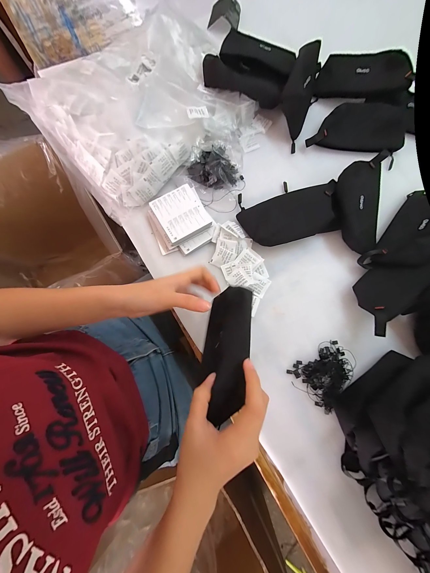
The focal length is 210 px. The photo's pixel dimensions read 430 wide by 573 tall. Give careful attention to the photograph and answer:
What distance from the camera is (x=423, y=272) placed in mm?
376

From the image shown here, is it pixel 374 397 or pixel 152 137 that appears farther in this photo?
pixel 152 137

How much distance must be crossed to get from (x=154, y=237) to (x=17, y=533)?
1.337ft

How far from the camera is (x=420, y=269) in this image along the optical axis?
38.2cm

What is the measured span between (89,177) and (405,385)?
0.680m

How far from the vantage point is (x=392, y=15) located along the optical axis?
2.290ft

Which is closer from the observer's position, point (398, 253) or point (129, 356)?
point (129, 356)

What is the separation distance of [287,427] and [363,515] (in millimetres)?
162

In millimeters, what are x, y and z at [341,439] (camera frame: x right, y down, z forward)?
(220, 266, 369)

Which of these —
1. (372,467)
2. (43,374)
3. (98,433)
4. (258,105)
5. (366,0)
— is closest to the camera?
(43,374)

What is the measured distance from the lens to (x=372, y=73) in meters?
0.492

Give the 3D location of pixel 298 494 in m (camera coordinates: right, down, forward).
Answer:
(0.137, 0.341, 0.349)

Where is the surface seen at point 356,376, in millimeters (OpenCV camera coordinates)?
(254, 161, 380)

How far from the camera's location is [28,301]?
0.951 feet

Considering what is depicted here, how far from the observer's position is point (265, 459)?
0.366 metres

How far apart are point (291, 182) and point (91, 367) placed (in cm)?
51.9

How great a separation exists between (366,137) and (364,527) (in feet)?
2.440

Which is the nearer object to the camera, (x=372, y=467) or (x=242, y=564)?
(x=372, y=467)

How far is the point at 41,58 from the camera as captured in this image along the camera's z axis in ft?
1.806

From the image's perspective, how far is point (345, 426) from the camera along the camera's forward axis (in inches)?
13.75

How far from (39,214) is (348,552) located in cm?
121.4

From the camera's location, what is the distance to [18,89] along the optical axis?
0.452 m

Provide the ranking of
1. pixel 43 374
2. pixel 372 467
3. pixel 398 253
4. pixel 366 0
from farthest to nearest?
pixel 366 0 → pixel 398 253 → pixel 372 467 → pixel 43 374
